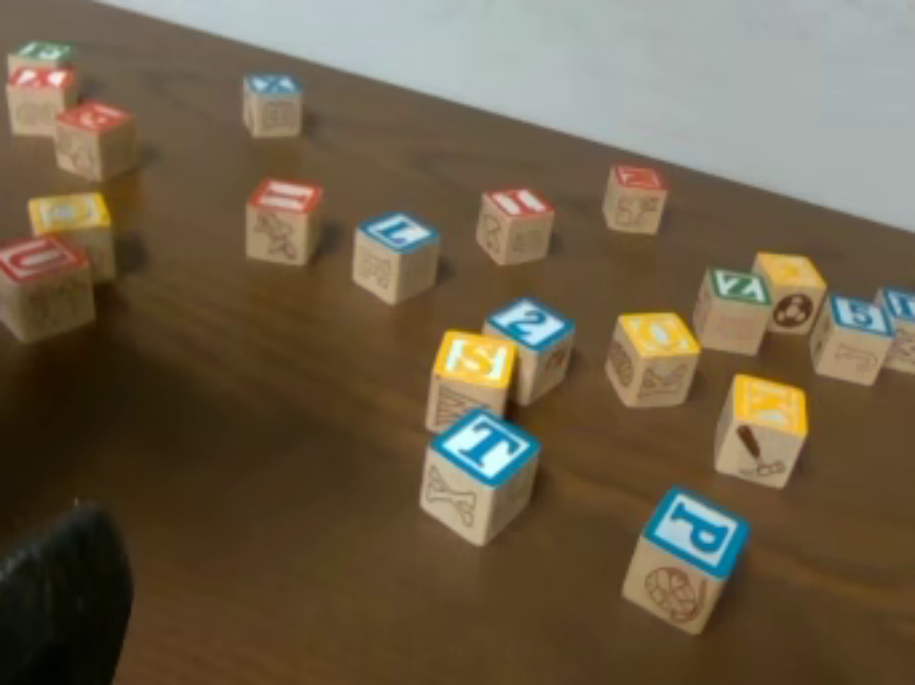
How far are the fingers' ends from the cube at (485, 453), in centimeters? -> 21.1 centimeters
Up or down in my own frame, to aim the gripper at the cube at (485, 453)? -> down
